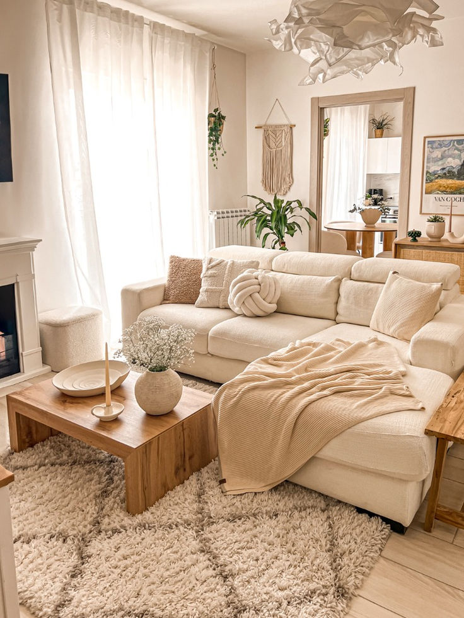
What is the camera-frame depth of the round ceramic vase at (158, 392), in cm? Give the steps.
Edge pixels: (134, 392), (182, 392)
True size across the line of sight ~ 21.4 cm
Size in pixels = 182 - 134 = 48 px
Focal length ~ 540 px
Depth = focal length * true size / size in pixels = 540 * 21.4 / 48 = 240.8 cm
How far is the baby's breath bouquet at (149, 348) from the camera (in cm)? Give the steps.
Edge pixels: (114, 353), (193, 353)
True size across the line of sight ~ 35.3 cm
Size in pixels = 193 - 114 = 79 px
Depth = focal length * true size / size in pixels = 540 * 35.3 / 79 = 241.3 cm
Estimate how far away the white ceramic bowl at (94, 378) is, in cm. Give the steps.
Edge pixels: (53, 385), (130, 368)
True size across the line of sight ~ 40.2 cm
Size in pixels = sqrt((130 - 53)**2 + (385 - 368)**2) = 79 px
Depth = focal length * true size / size in pixels = 540 * 40.2 / 79 = 274.8 cm
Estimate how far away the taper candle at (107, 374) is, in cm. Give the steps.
Edge pixels: (107, 343), (108, 407)
True size across the line of sight ~ 28.4 cm
Size in pixels = sqrt((108 - 107)**2 + (407 - 343)**2) = 64 px
Depth = focal length * true size / size in pixels = 540 * 28.4 / 64 = 239.6 cm
